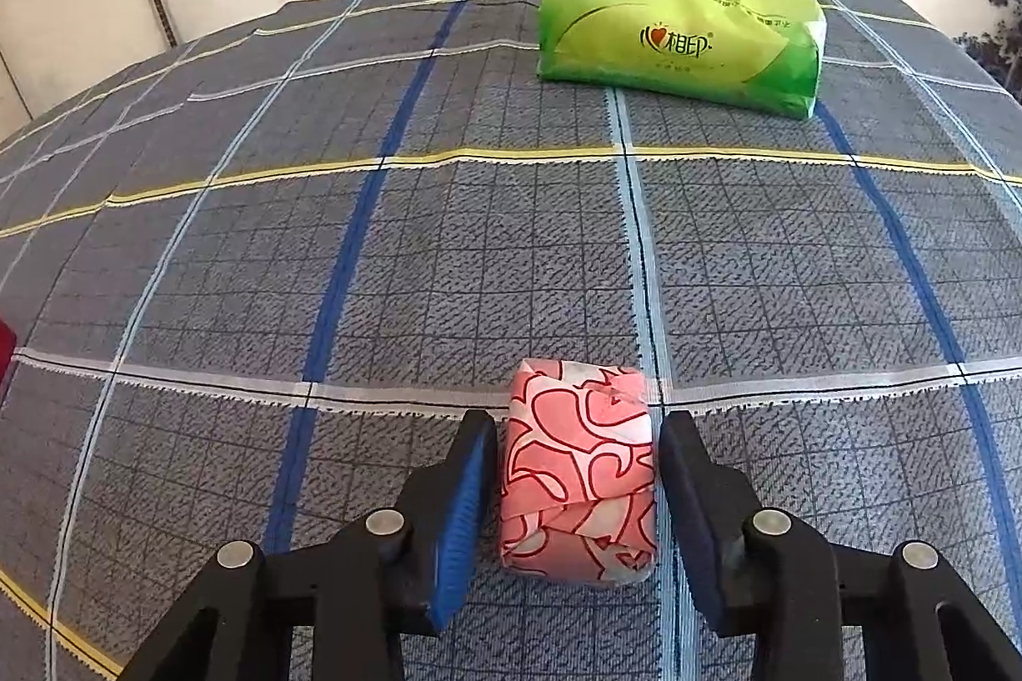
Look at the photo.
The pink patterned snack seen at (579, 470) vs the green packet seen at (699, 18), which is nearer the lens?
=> the pink patterned snack
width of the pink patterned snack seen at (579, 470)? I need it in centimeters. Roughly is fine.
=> 3 centimeters
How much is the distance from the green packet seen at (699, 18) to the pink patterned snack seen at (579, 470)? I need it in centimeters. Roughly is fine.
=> 19 centimeters
